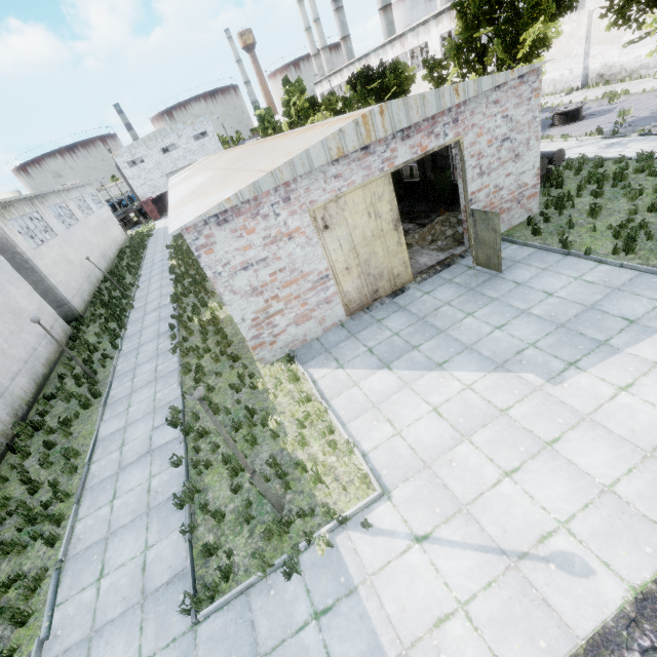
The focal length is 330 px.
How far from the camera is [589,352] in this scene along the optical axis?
7.41 m

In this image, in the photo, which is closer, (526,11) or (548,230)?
(548,230)

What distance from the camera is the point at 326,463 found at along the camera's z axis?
737cm

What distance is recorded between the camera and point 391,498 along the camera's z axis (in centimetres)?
630

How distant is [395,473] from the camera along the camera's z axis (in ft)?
21.9

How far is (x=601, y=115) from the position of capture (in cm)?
2080

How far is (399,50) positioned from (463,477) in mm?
54226

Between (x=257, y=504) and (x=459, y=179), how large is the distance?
38.6 feet

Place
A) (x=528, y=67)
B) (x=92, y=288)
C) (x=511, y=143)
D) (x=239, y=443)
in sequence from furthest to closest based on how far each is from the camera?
(x=92, y=288) → (x=511, y=143) → (x=528, y=67) → (x=239, y=443)

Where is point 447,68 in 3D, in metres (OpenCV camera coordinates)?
(5.98, -13.12, 16.56)

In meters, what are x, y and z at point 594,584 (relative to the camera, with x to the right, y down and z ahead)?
(3.64, 3.50, 4.49)

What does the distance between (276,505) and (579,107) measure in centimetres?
2820

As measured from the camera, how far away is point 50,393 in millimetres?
14203

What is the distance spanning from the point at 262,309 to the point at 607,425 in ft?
28.5

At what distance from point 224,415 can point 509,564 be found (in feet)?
24.6

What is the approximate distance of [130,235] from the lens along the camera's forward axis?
48.9m

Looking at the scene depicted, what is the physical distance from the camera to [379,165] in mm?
9906

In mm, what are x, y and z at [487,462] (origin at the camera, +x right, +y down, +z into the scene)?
(3014, 2546, 6242)

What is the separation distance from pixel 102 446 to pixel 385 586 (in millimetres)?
9841

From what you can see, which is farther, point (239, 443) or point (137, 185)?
point (137, 185)

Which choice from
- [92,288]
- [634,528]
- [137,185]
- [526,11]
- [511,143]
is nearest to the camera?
[634,528]

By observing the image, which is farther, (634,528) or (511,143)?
(511,143)

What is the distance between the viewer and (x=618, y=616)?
420 centimetres
